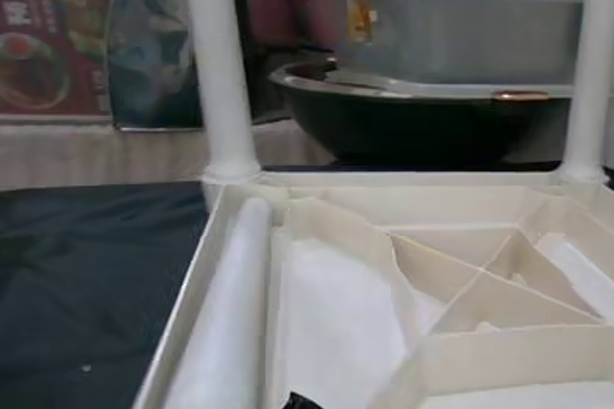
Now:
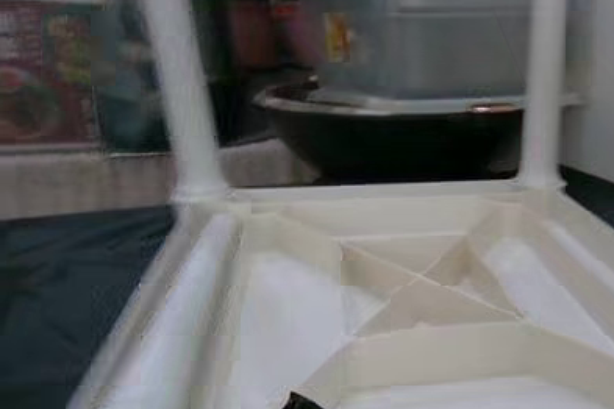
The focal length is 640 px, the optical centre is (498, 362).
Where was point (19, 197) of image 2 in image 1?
[26, 168]
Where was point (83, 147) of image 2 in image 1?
[94, 120]
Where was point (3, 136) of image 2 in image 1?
[12, 105]
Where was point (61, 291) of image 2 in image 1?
[66, 266]
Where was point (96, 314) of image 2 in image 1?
[101, 292]
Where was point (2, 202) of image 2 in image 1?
[8, 172]
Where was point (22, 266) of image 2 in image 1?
[26, 238]
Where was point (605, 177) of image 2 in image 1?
out of view
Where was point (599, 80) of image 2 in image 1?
out of view
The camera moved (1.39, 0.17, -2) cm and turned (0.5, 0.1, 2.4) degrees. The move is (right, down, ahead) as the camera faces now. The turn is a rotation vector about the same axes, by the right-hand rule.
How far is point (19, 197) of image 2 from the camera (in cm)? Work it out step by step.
Same point in image 1: (26, 168)
Lens distortion: small
With the camera's turn undone = (26, 168) rotated by (-0.5, -0.1, -2.4) degrees = (18, 194)
Parallax in y = 194 − 197 = -3 px, too small to triangulate
Depth ≈ 85.3 cm
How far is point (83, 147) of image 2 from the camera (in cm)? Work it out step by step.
Same point in image 1: (94, 120)
Lens distortion: small
With the camera's turn undone = (94, 120) rotated by (-0.5, -0.1, -2.4) degrees = (84, 143)
Parallax in y = 143 − 147 = -4 px, too small to triangulate
Depth ≈ 88.1 cm
